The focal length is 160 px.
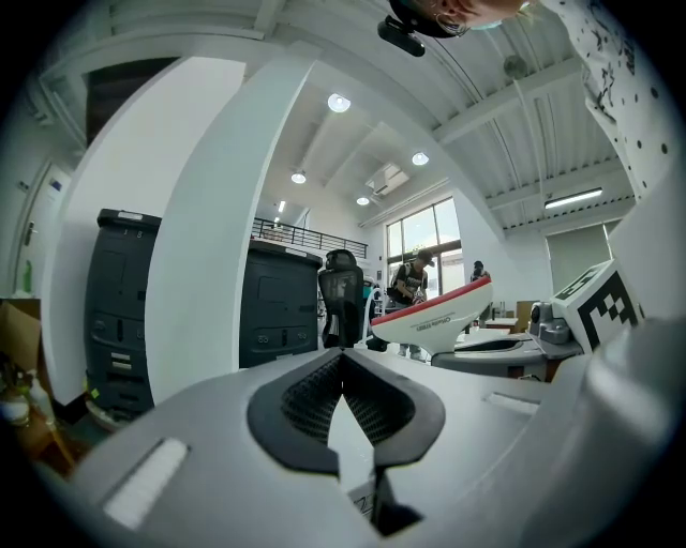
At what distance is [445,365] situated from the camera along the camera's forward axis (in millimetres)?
124

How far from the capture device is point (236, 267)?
322mm

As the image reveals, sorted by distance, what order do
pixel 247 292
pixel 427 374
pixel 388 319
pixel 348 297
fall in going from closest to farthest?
1. pixel 427 374
2. pixel 388 319
3. pixel 247 292
4. pixel 348 297

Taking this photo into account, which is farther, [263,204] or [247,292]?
[263,204]

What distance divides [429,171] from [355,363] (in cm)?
661.1

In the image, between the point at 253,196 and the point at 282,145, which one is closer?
the point at 253,196

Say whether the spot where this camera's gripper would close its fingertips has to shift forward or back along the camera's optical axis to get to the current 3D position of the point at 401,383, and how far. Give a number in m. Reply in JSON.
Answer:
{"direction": "back", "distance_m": 0.053}

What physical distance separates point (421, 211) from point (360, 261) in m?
3.349

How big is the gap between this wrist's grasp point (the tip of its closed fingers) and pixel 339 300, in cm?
112.7

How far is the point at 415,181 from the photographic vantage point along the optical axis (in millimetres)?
5283

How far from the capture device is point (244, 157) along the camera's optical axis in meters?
0.345

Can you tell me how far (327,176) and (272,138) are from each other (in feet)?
21.644

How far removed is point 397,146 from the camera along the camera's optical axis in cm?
430.3

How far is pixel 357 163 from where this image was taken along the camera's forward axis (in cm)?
521.5

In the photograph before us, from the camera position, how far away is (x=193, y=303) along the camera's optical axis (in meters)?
0.265

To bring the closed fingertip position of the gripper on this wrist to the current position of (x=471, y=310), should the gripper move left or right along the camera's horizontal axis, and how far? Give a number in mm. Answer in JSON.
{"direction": "right", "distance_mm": 125}

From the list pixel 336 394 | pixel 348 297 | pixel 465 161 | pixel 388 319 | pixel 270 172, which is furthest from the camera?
pixel 270 172

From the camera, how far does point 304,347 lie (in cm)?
86.5

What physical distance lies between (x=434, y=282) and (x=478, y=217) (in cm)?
252.1

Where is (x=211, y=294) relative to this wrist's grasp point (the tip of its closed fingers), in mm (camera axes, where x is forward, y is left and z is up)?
(178, 287, -1)

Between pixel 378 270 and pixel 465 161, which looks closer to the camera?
pixel 465 161

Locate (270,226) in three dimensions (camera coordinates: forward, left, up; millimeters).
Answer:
(5896, 2807, 1685)

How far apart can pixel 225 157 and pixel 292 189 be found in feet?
22.110

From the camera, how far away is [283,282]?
31.97 inches

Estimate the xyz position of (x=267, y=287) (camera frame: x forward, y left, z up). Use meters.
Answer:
(0.750, 0.369, -0.089)

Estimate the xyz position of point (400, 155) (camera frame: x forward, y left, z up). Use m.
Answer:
(4.639, -1.951, 3.858)

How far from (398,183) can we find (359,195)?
1.867 metres
